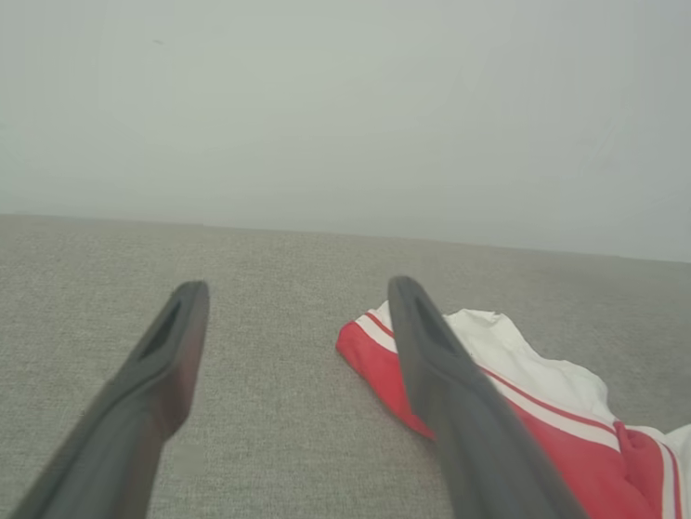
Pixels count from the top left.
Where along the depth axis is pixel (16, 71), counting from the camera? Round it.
The camera is separated from pixel (16, 71) by 53 cm.

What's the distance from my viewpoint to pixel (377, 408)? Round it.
From the look of it, pixel (377, 408) is 28 cm from the camera.

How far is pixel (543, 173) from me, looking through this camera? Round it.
The depth of pixel (543, 173) is 69 cm.

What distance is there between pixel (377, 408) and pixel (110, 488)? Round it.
The vector from pixel (377, 408) to pixel (110, 488) has a length of 23 cm.

